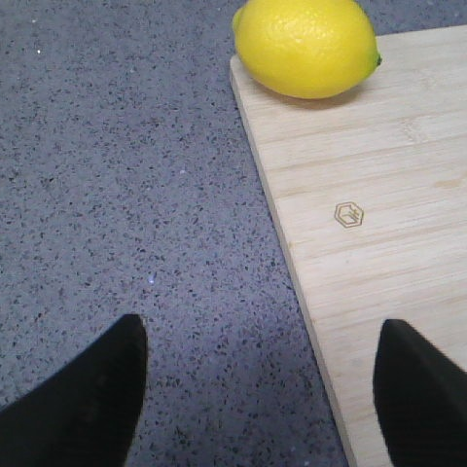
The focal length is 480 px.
Q1. Is the lemon at (306, 49) less than 39 cm away from the gripper tips or not?
A1. yep

